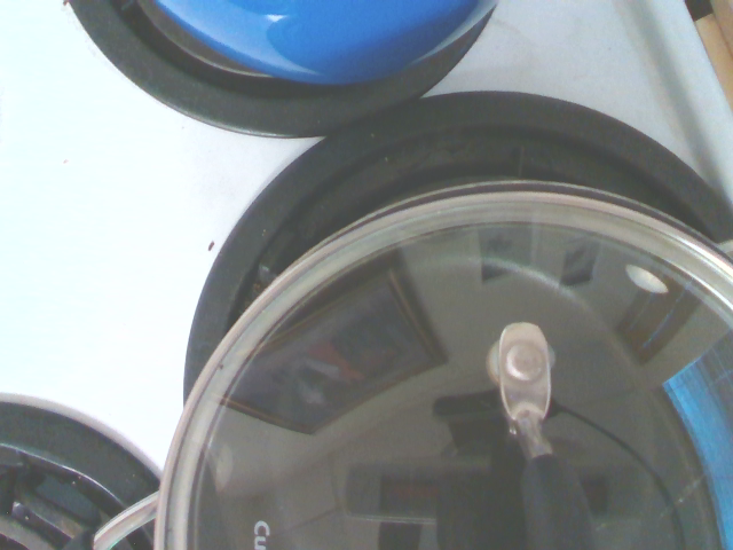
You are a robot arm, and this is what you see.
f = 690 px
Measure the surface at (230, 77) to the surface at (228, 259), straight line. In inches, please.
Looks like 2.8 inches.
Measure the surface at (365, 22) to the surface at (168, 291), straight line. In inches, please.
Looks like 5.2 inches.
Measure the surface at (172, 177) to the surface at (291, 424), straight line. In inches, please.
Looks like 5.3 inches.
